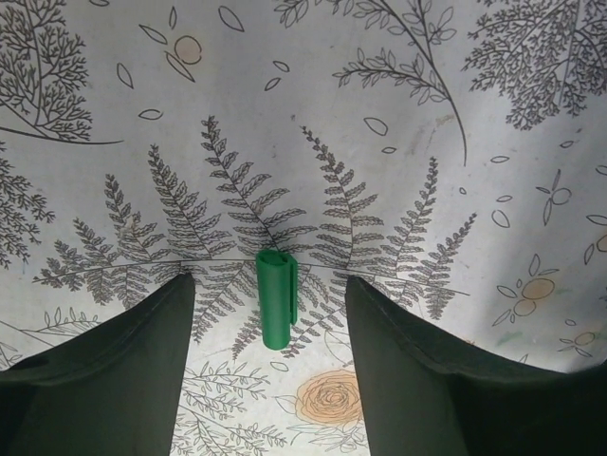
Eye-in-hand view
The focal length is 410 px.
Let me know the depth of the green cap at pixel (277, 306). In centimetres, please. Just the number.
14.5
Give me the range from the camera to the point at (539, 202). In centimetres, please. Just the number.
14.6
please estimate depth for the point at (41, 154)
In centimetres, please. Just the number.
11.8
